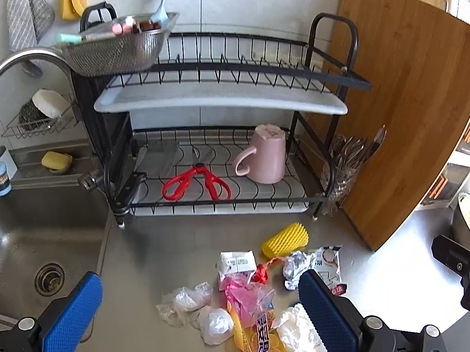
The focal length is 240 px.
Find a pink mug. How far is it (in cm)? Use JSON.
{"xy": [263, 160], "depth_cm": 46.0}
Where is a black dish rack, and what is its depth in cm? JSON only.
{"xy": [202, 67], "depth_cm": 23.6}
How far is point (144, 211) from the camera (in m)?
0.444
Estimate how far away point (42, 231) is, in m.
0.681
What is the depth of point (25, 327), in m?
0.061
